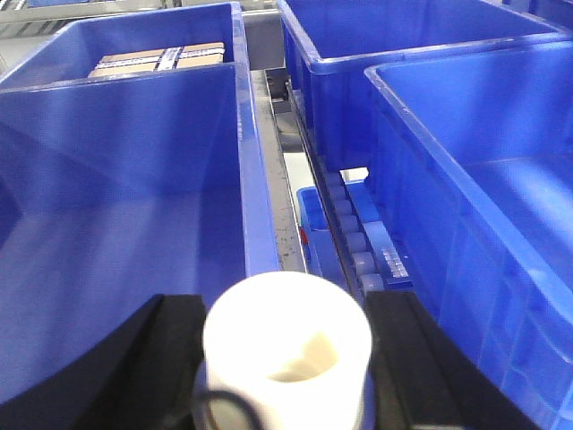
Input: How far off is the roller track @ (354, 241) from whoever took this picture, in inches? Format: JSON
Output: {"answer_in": 19.7}
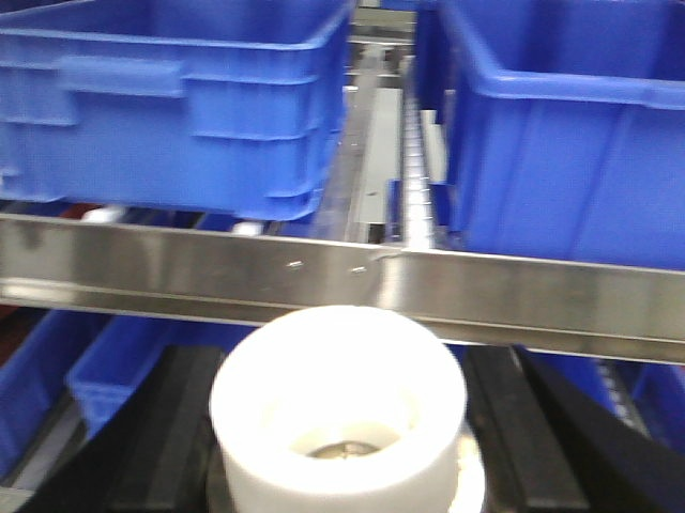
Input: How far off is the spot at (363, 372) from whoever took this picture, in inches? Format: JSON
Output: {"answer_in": 4.4}
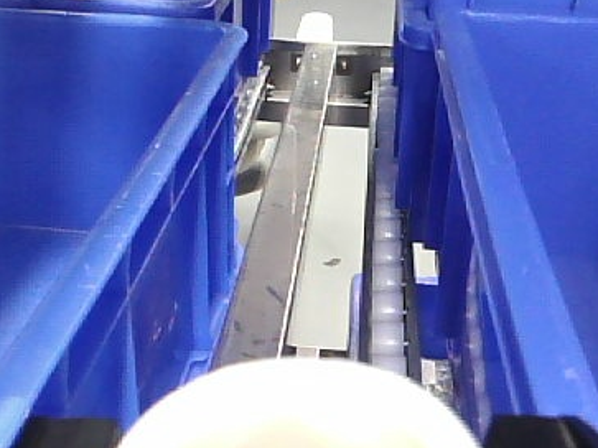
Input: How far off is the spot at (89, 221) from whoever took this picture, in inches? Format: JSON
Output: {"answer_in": 24.2}
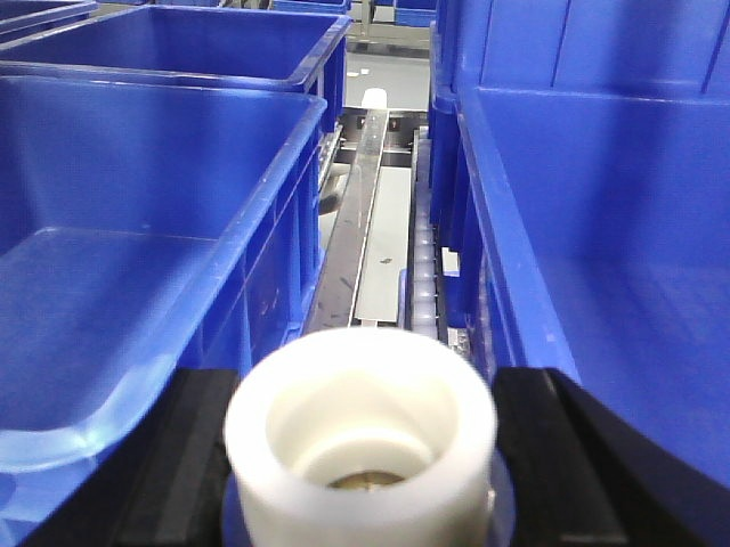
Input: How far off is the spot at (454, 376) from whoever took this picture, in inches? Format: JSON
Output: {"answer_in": 3.9}
